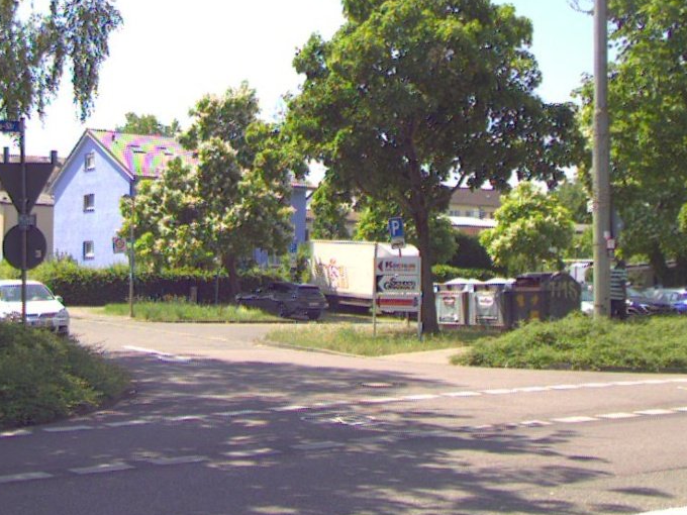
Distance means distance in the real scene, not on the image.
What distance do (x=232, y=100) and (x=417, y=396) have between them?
1292 inches

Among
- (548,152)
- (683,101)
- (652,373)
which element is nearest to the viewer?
(652,373)

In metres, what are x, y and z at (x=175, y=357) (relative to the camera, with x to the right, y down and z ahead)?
(-3.02, 1.72, 17.45)

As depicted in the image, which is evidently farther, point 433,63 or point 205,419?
point 433,63

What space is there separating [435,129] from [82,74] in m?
12.5

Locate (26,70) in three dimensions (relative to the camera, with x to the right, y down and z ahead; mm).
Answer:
(-6158, -3516, 18662)

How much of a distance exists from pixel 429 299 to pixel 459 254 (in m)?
30.2

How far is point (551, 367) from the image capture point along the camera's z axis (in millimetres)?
16839

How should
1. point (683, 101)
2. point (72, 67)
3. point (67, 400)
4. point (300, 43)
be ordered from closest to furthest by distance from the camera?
point (67, 400), point (72, 67), point (683, 101), point (300, 43)

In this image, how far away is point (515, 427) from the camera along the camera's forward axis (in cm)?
974

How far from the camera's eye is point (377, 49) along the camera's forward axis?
2321cm

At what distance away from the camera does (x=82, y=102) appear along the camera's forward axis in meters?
19.3

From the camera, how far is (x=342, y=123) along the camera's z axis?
24339mm

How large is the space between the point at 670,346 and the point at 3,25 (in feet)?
43.0

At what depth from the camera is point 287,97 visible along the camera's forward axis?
81.8ft

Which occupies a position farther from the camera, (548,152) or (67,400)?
(548,152)

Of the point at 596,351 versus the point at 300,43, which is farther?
the point at 300,43

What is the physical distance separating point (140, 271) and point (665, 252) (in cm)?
4368

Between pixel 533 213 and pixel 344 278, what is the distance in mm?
15177

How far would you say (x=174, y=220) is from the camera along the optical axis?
4099cm

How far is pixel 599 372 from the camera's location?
1593 centimetres

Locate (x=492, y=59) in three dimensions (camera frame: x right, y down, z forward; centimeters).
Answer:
(350, -463, 2502)

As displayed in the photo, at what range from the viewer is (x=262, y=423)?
31.5 ft
